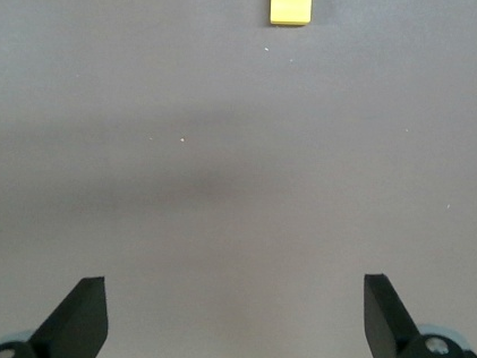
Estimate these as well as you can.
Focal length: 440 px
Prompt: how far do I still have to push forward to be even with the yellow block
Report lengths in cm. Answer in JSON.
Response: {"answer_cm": 39.9}

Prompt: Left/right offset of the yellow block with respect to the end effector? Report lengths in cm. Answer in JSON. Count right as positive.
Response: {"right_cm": 5.0}

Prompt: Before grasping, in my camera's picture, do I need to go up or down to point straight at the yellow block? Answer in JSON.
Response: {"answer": "up"}

